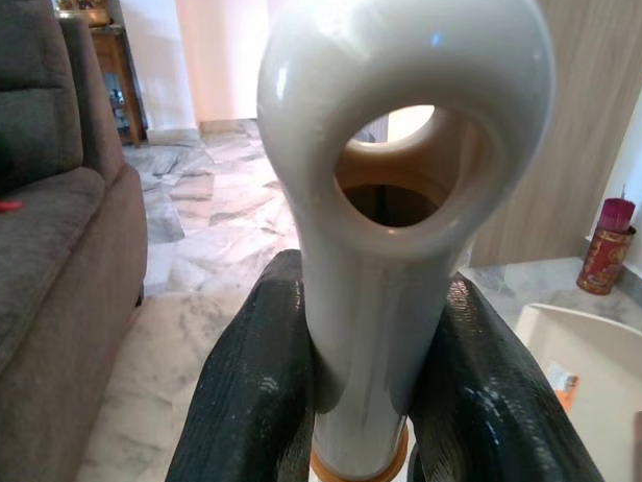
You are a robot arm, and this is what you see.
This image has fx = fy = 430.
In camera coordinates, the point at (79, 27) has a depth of 96.0 cm.
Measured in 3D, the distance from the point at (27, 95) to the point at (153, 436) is 76.2 cm.
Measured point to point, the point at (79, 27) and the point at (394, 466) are 116.1 cm apart.
